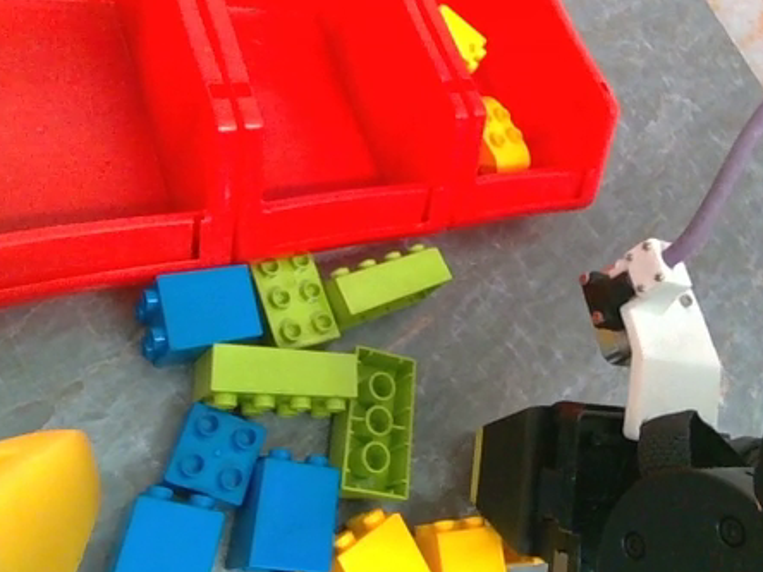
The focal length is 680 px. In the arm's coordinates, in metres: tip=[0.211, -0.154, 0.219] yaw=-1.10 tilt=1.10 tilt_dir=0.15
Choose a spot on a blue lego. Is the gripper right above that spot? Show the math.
Blue lego: at (284, 511)
Going straight down, the gripper lands at: (148, 561)
Gap right in the picture ≈ 0.045 m
Gap up in the picture ≈ 0.018 m
Picture right, in the arm's axes = (cos(yaw), sin(yaw)) = (cos(-1.10), sin(-1.10)) = (0.454, -0.891)
Picture up, in the arm's axes = (-sin(yaw), cos(yaw)) = (0.891, 0.454)
Move = gap right × picture right + gap up × picture up = 0.045 × (0.454, -0.891) + 0.018 × (0.891, 0.454) = (0.036, -0.032) m
Goal = tip + move = (0.211, -0.154) + (0.036, -0.032) = (0.247, -0.186) m
Distance to move = √(0.036² + (-0.032)²) = 0.048 m
Lined up (within 0.02 m)? 0.048 ≥ 0.02, so no
